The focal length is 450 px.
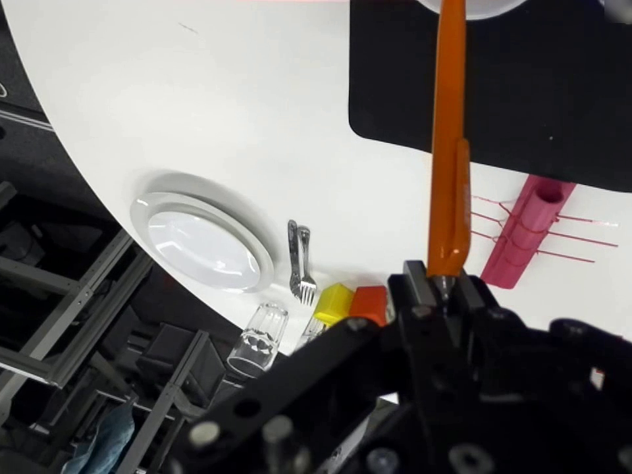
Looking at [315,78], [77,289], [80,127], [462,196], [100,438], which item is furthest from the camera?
[77,289]

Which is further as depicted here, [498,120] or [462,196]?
[498,120]

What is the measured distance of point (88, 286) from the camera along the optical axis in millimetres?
2207

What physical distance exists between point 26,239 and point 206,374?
147.4 cm

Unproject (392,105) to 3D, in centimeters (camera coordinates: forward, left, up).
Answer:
(42.3, -7.3, 12.5)

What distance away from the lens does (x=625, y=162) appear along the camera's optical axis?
378mm

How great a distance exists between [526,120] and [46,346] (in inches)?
89.93

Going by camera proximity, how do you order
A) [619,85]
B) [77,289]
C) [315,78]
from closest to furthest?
[619,85] < [315,78] < [77,289]

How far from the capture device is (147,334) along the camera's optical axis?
3552 mm

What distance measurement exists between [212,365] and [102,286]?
1339mm

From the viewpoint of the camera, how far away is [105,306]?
1419mm

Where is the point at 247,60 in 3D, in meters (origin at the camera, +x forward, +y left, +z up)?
(0.448, 0.067, 0.174)

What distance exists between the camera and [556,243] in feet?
1.581

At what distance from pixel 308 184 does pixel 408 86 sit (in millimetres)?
193

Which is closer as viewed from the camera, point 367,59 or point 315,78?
point 367,59

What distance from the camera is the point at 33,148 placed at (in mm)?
2185

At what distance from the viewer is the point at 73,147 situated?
67.3 cm

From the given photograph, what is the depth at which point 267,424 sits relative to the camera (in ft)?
0.292

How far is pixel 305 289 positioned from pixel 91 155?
14.73 inches

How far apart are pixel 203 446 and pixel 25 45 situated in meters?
0.616

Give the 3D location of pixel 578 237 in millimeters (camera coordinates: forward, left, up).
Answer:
(465, -281, -1)

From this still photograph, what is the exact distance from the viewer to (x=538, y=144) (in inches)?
15.57

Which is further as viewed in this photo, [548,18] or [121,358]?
[121,358]
